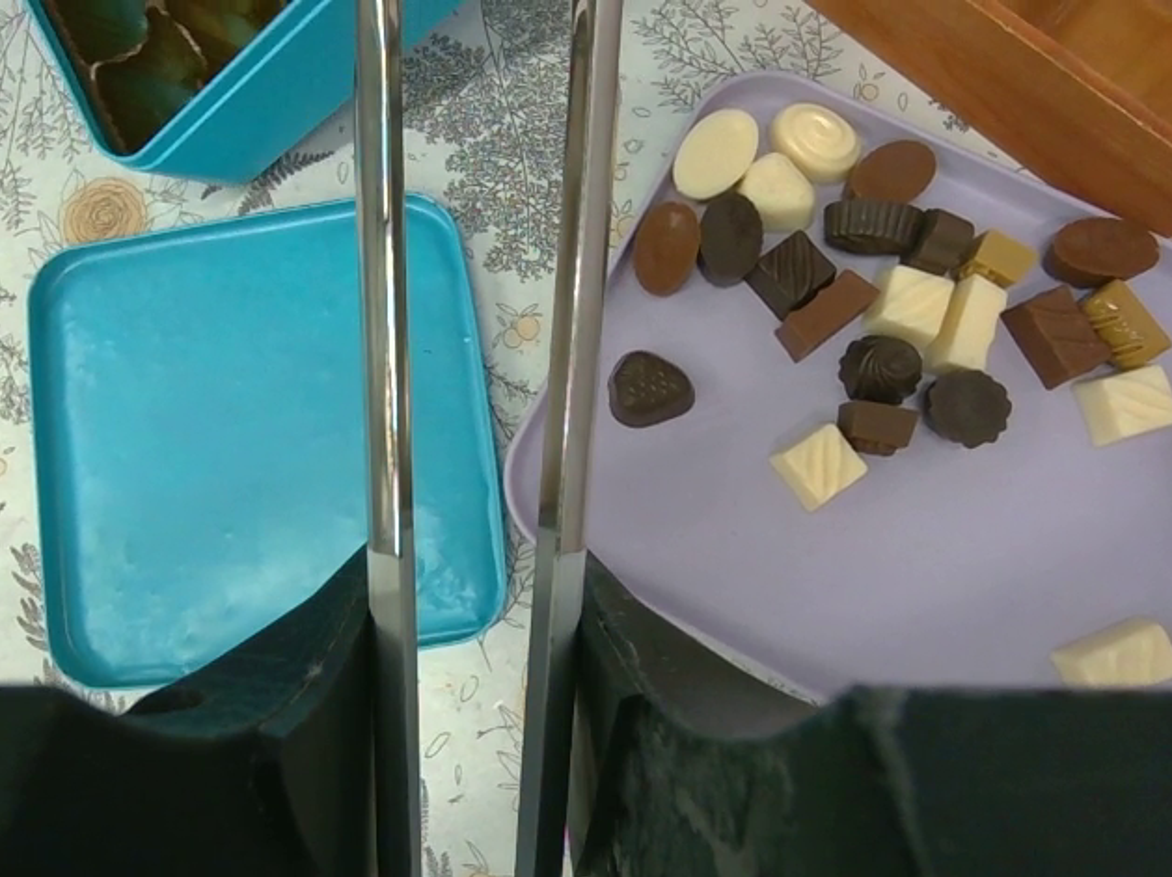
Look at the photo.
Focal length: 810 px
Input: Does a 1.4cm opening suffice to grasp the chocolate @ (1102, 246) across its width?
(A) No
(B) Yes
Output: A
